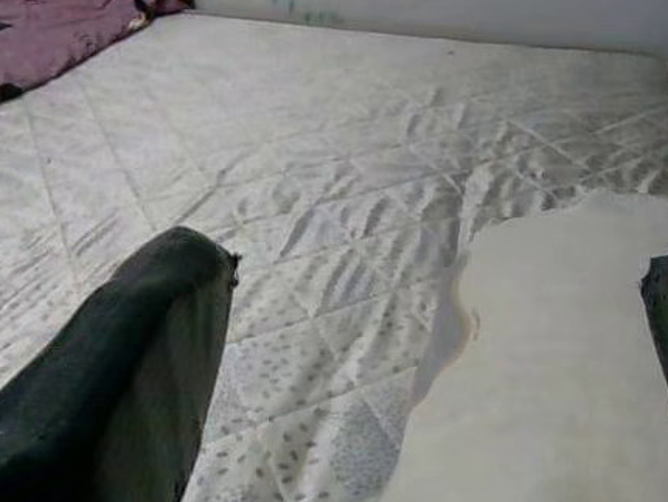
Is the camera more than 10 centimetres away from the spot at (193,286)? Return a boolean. False
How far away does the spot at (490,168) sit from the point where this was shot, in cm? Maybe 86.8 centimetres.
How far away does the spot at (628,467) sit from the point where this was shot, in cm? It's about 29.7 centimetres away.
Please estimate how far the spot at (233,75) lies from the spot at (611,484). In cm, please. Roughly 101.8 centimetres.
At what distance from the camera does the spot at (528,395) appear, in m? Roughly 0.356 metres from the viewpoint.
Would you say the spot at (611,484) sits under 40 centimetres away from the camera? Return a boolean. True
